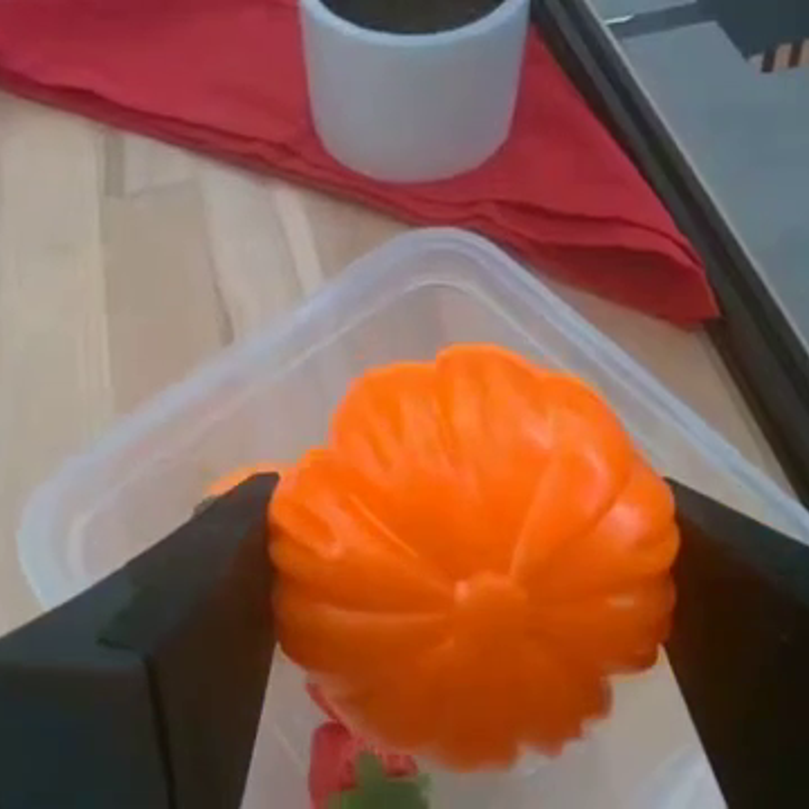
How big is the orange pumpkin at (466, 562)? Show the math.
Actual size ~ 4.7 cm
Opposite edges: (335, 706), (608, 408)
Size in the image = sqrt((608 - 335)**2 + (706 - 408)**2) = 404 px
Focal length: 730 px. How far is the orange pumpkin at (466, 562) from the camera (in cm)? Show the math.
Distance from the camera = focal length * actual size / size in the image = 730 * 4.7 / 404 = 8.5 cm
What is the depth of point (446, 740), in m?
0.081
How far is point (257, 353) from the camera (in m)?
0.229
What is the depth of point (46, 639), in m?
0.059
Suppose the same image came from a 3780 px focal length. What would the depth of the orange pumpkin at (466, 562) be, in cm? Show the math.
Distance from the camera = focal length * actual size / size in the image = 3780 * 4.7 / 404 = 44.0 cm
